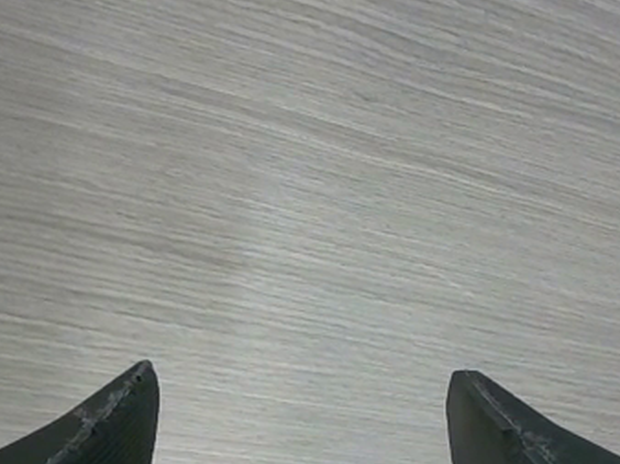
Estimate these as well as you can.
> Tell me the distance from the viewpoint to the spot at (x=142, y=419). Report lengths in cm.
Close to 13.2 cm.
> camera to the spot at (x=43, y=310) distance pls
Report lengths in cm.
Depth: 29.8 cm.
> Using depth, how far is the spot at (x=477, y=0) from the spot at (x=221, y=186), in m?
Estimated: 0.146 m.
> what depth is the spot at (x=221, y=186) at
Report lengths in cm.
Looks like 31.3 cm.
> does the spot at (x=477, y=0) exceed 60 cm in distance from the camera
No
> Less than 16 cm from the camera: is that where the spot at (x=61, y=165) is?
No
